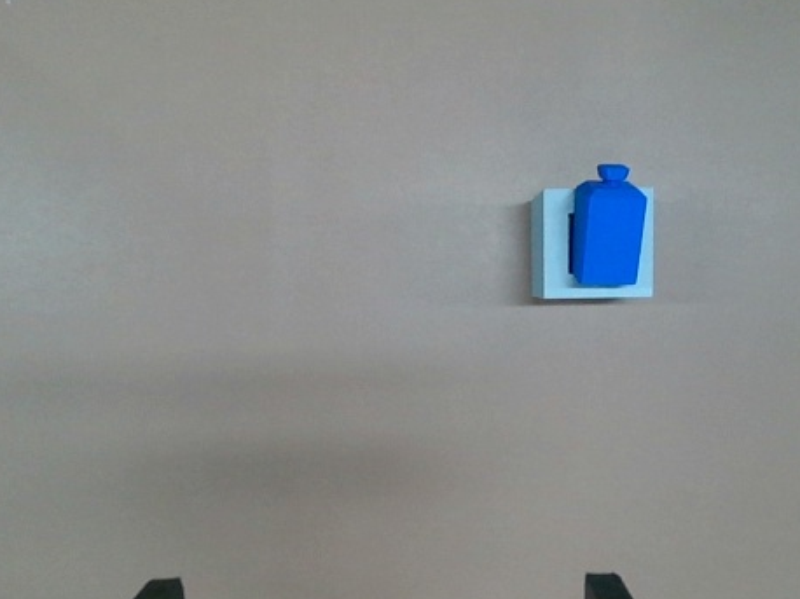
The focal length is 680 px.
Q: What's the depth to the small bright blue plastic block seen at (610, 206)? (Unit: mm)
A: 508 millimeters, roughly.
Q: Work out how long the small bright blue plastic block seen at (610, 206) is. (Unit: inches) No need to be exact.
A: 4 inches, roughly.
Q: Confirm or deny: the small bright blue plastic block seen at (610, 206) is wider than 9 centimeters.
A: no
